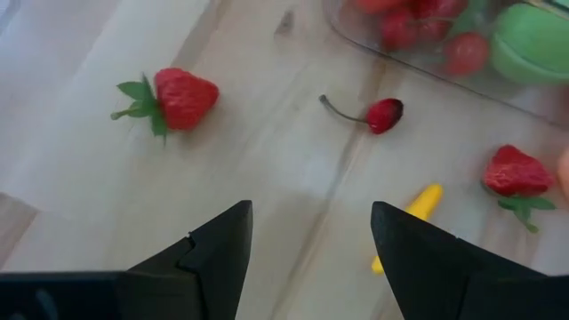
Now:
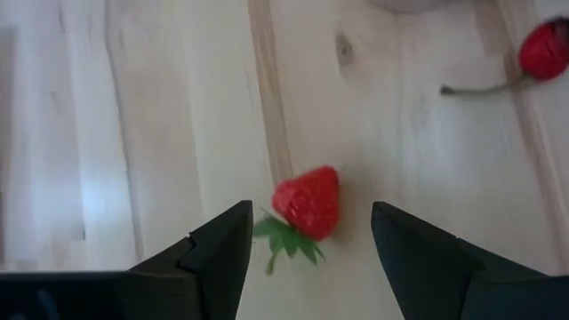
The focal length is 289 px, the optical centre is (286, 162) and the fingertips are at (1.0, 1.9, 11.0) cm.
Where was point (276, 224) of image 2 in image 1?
[146, 91]
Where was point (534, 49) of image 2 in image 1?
[378, 108]
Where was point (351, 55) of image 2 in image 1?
[289, 30]
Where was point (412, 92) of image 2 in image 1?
[305, 85]
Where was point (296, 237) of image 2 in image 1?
[155, 111]
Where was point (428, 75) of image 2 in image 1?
[321, 82]
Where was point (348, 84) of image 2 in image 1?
[271, 49]
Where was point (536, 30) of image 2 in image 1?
[386, 100]
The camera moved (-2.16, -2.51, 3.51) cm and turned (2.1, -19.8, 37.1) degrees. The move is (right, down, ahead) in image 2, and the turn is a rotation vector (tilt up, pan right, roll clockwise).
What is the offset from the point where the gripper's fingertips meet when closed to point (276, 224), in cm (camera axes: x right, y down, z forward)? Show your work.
Match in image 1: (146, 91)
Lens distortion: small
Corrected for the turn = (146, 91) rotated by (-2.1, 19.8, -37.1) degrees = (241, 167)
Shift in y = 167 - 224 = -57 px
Pixels from centre = 167 - 162 = 5 px
Depth = (focal length * move down - pixels from centre * move ahead) / shift = (289 * (-2.51) - 5 * 3.51) / (-57) = (-725.39 - 17.55) / (-57) = -742.94 / (-57) = 13.0 cm
Right of the camera = (x - centre x) * depth / focal length = (276 - 286) * 13.0 / 289 = -0.4 cm
Down from the camera = (y - centre y) * depth / focal length = (224 - 162) * 13.0 / 289 = 2.8 cm
Offset = (right, down, depth) - fingertips = (-0.4, 2.8, 13.0) - (1.0, 1.9, 11.0) = (-1.4, 0.9, 2.0) cm
Between the fingers? no
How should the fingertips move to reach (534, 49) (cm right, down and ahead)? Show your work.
Match in image 1: (378, 108)
Lens distortion: small
Corrected for the turn = (378, 108) rotated by (-2.1, 19.8, -37.1) degrees = (436, 25)
Shift in x = 436 - 534 = -98 px
Pixels from centre = 436 - 286 = 150 px
Depth = (focal length * move right - pixels from centre * move ahead) / shift = (289 * (-2.16) - 150 * 3.51) / (-98) = (-624.24 - 526.5) / (-98) = -1150.74 / (-98) = 11.7 cm
Right of the camera ~ 10.2 cm
Down from the camera ~ -4.7 cm
Offset = (right, down, depth) - fingertips = (10.2, -4.7, 11.7) - (1.0, 1.9, 11.0) = (9.2, -6.6, 0.7) cm
Between the fingers? no
